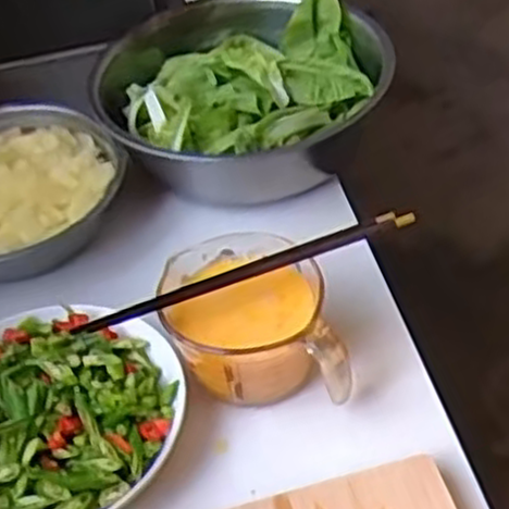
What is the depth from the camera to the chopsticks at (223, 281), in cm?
57.7
